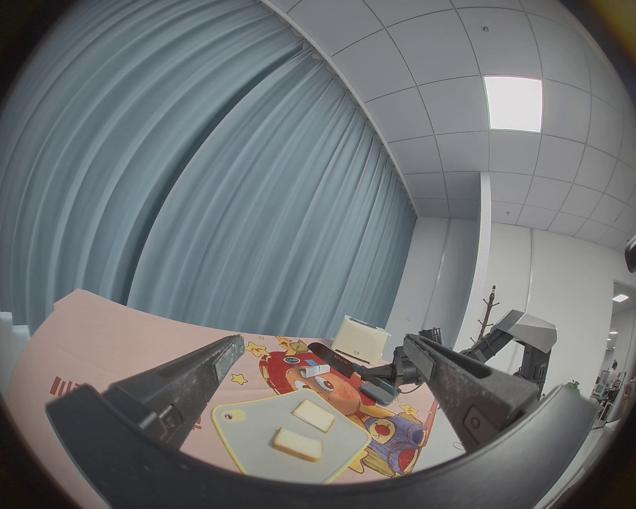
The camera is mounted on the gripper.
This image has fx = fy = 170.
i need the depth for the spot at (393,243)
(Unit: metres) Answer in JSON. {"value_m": 2.39}
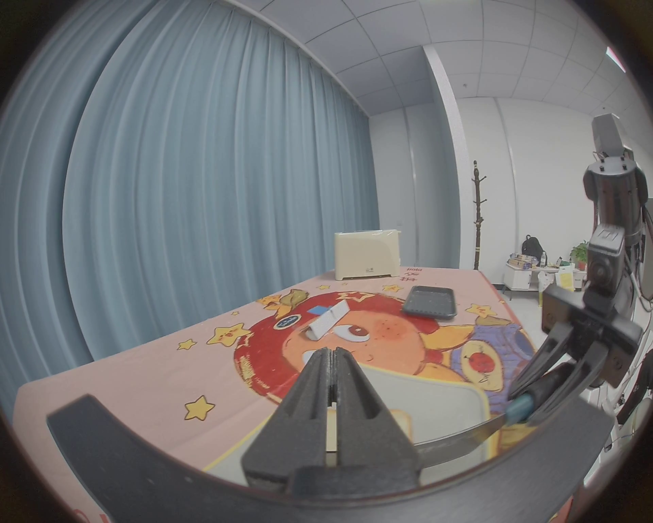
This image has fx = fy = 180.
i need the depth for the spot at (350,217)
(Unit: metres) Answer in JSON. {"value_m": 1.96}
